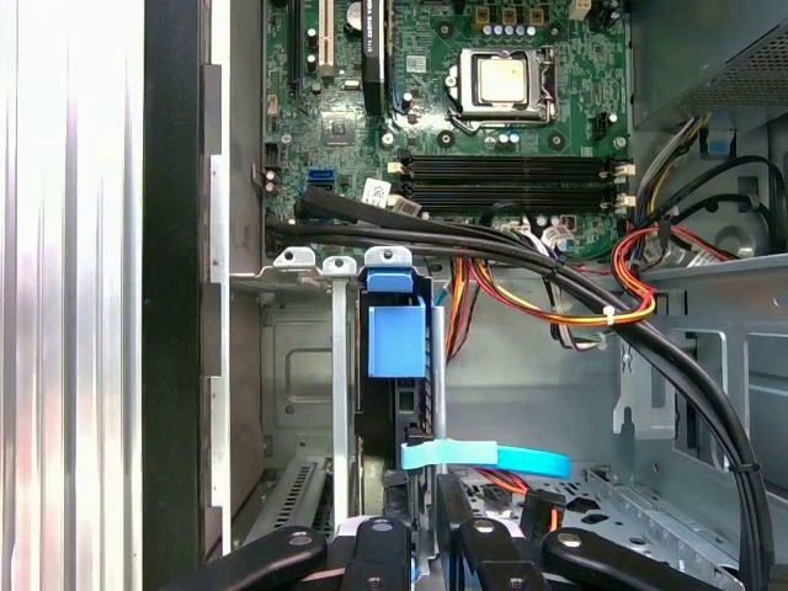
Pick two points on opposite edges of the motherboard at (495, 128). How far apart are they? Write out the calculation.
Real size ≈ 24.5 cm
Opposite edges: (264, 128), (627, 128)
Size in pixels = 627 − 264 = 363 px
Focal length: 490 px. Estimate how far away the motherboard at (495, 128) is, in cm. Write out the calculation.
Distance = focal length × real size ÷ size in pixels = 490 × 24.5 ÷ 363 = 33.1 cm
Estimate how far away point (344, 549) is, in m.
0.11
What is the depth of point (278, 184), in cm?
31.7
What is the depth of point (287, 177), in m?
0.32
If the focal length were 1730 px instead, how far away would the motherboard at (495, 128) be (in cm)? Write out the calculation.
Distance = focal length × real size ÷ size in pixels = 1730 × 24.5 ÷ 363 = 116.8 cm
